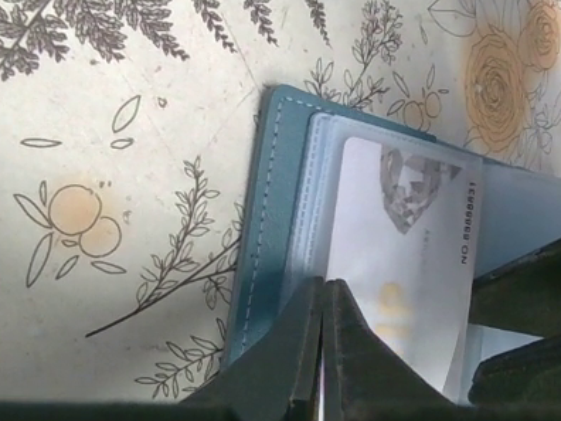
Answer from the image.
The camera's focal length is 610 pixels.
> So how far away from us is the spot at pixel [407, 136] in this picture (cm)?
16.8
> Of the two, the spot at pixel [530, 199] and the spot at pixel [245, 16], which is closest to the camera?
spot at pixel [245, 16]
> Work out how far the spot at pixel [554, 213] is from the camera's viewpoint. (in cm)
22.2
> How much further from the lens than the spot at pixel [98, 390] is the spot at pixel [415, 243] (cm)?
4.4
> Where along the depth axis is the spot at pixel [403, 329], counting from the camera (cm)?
17.0
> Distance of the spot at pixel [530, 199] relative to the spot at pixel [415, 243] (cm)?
6.7
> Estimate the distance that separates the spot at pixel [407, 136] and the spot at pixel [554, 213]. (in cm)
9.0
